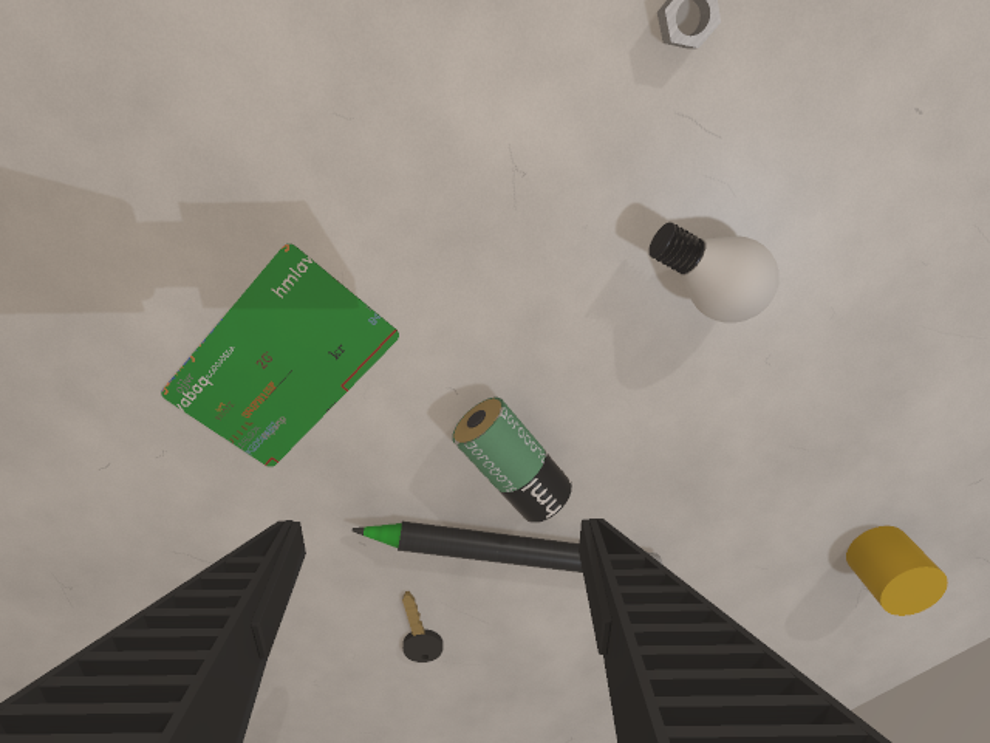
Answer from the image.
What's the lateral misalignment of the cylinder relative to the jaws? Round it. Right 0.20 m.
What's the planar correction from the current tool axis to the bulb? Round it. Right 0.09 m / up 0.03 m.
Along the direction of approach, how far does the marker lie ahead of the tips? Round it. ~0.10 m.
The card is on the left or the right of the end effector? Left.
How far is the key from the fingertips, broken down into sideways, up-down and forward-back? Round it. Left 0.02 m / down 0.16 m / forward 0.10 m.
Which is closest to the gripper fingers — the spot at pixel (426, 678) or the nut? The nut.
